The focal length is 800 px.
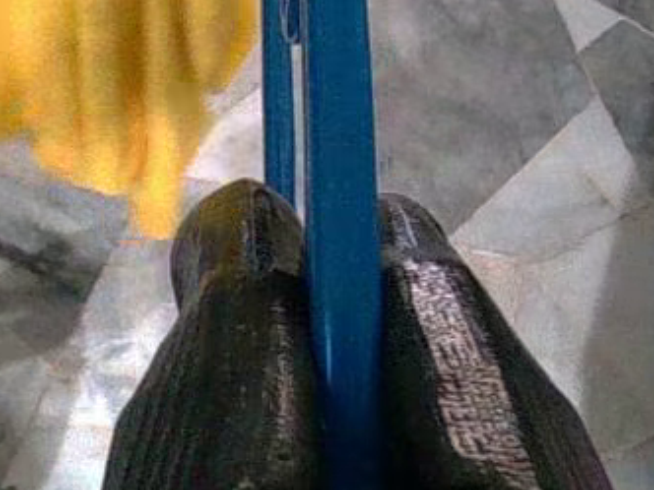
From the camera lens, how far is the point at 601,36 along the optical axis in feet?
3.715

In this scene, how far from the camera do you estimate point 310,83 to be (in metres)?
0.072

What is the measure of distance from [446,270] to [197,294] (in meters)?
0.023

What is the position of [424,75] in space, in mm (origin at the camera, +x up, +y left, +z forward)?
(223, -127, 1056)

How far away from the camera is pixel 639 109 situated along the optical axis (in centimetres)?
109.9

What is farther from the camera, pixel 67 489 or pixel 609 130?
pixel 609 130

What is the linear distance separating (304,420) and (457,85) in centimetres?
103.8

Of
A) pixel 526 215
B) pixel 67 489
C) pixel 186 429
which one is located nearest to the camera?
pixel 186 429

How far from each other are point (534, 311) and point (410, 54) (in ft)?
1.208

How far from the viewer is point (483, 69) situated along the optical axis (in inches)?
42.39

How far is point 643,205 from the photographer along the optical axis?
104.9 cm

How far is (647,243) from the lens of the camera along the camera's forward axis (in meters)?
1.031

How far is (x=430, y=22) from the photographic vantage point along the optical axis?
1086mm

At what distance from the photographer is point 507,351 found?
2.67 inches

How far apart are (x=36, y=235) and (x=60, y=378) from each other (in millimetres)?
166

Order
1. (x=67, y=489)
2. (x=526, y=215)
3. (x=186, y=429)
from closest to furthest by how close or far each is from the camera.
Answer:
1. (x=186, y=429)
2. (x=67, y=489)
3. (x=526, y=215)

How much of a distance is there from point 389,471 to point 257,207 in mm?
31

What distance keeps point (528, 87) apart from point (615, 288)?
0.931 feet

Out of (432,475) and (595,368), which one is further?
(595,368)

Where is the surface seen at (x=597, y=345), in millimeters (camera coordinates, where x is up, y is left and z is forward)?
(-117, -316, 975)

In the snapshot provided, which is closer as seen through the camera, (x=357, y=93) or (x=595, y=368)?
(x=357, y=93)

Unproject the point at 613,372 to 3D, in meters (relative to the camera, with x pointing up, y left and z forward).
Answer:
(-0.147, -0.331, 0.968)

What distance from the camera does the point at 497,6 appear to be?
1116mm
